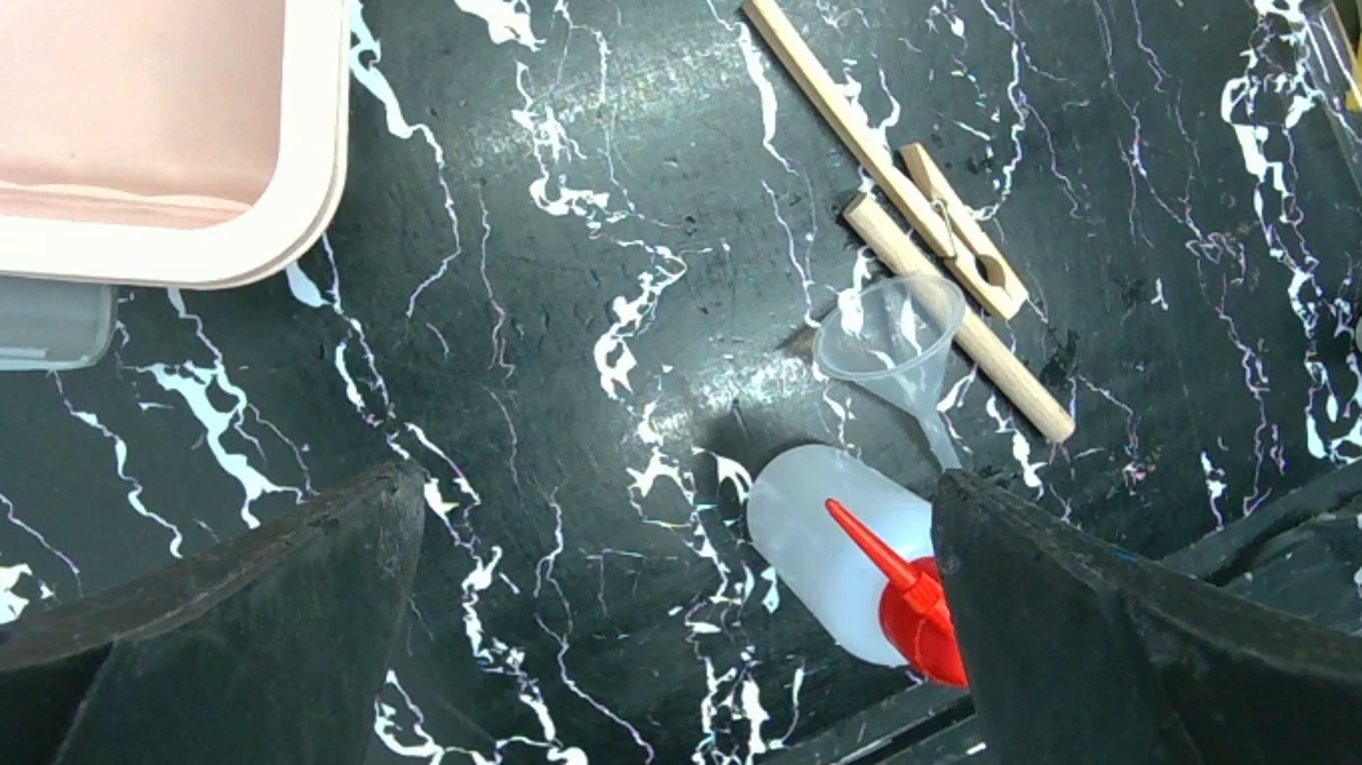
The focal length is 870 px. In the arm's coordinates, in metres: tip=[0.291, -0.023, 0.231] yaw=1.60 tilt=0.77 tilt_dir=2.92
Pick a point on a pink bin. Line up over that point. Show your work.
Pink bin: pixel (105, 27)
Where the gripper would land: (555, 351)
Offset right in the image: about -0.156 m
Offset up in the image: about 0.119 m
Image right, in the arm's axes = (cos(yaw), sin(yaw)) = (cos(1.60), sin(1.60)) = (-0.029, 1.000)
Image up, in the arm's axes = (-sin(yaw), cos(yaw)) = (-1.000, -0.029)
Move = offset right * image right + offset up * image up = -0.156 * (-0.029, 1.000) + 0.119 * (-1.000, -0.029) = (-0.114, -0.159) m
Target = tip + move = (0.291, -0.023) + (-0.114, -0.159) = (0.177, -0.182) m
Length of the move = sqrt((-0.114)^2 + (-0.159)^2) = 0.196 m
Lined up before the move (within 0.02 m)? 0.196 >= 0.02, so no
